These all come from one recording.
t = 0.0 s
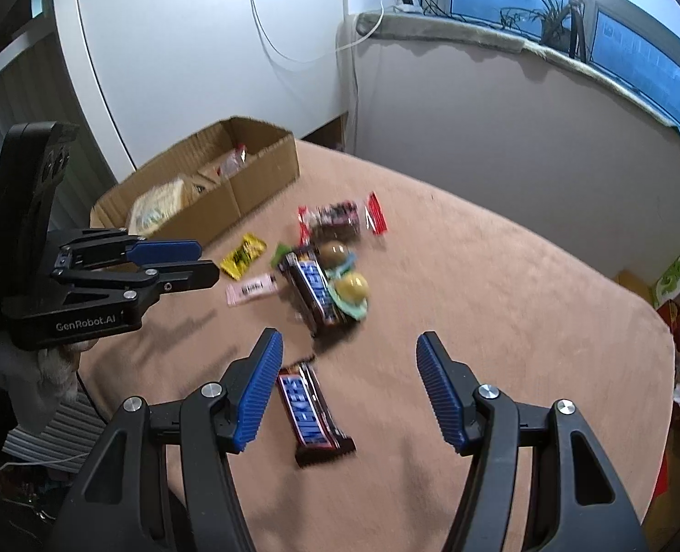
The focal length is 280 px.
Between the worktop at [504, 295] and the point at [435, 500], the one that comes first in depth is the point at [435, 500].
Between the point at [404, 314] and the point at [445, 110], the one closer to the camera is the point at [404, 314].
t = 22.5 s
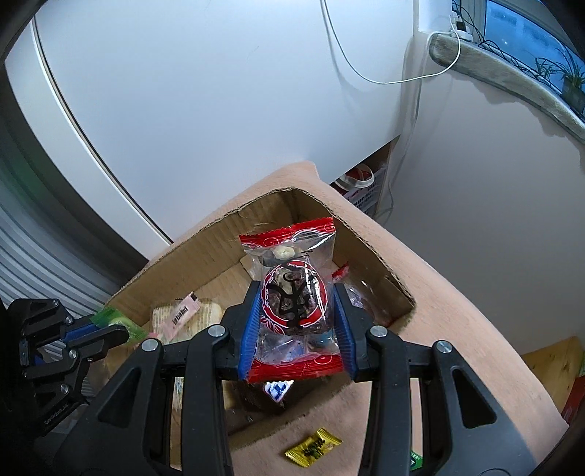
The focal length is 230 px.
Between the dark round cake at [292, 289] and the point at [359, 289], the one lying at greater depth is the point at [359, 289].
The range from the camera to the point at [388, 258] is 22.7 centimetres.
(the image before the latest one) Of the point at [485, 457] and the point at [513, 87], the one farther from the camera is the point at [513, 87].
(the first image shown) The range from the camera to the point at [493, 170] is 62.4 centimetres.
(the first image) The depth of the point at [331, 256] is 25.0 centimetres.
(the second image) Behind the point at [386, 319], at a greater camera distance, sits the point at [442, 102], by 21.6 centimetres.
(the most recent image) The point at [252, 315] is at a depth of 9.0 centimetres.
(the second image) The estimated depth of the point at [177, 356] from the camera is 6.5 centimetres.
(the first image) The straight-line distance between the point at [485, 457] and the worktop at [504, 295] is 22.1 centimetres.
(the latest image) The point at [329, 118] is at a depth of 34.9 centimetres.
